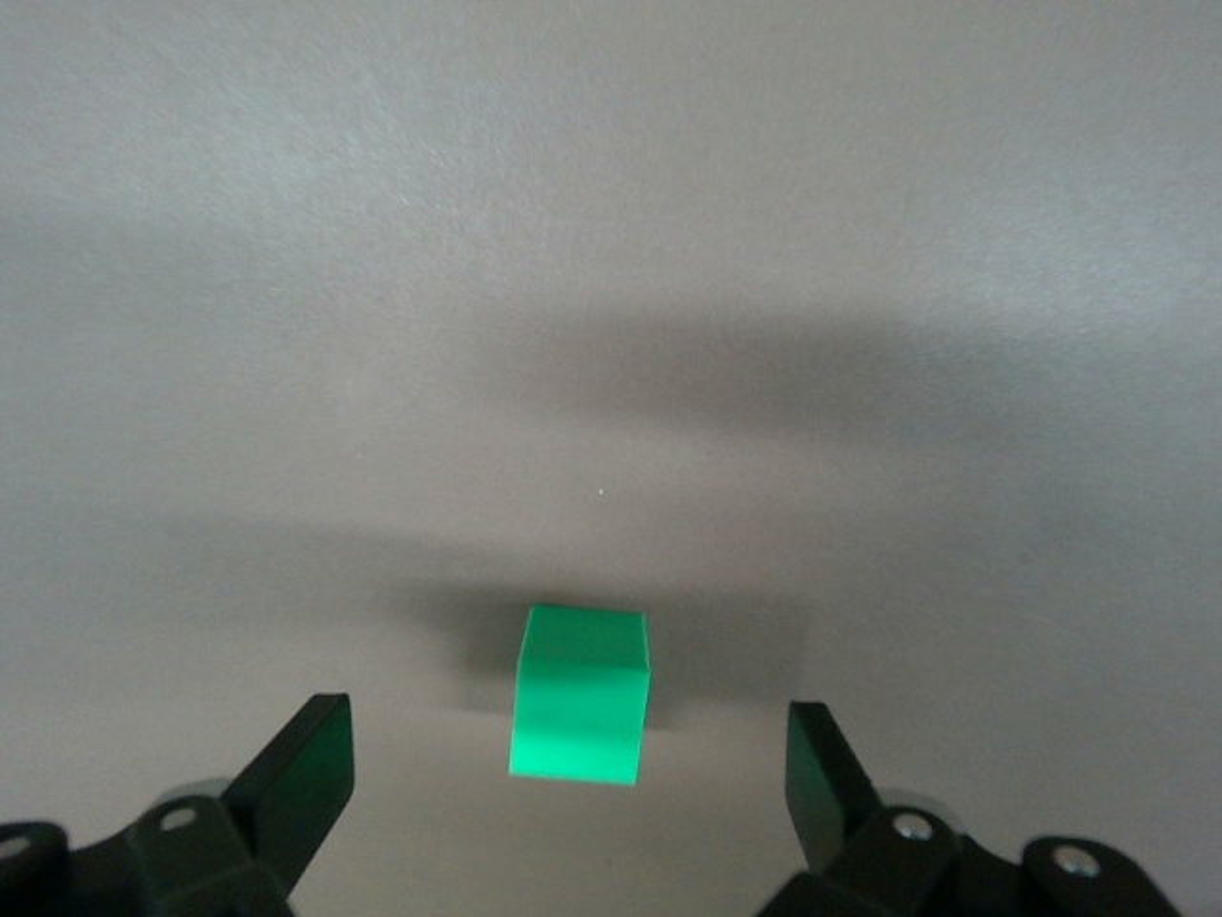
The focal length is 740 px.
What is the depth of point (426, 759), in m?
0.219
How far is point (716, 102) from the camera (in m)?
0.178
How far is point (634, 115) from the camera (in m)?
0.179
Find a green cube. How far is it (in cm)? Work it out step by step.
Pixel: (579, 696)
Opposite edges: (574, 779), (589, 608)
Size in the image = sqrt((589 - 574)**2 + (779 - 608)**2) = 172 px
Actual size ~ 4.5 cm
Depth = focal length * actual size / size in the image = 740 * 4.5 / 172 = 19.4 cm
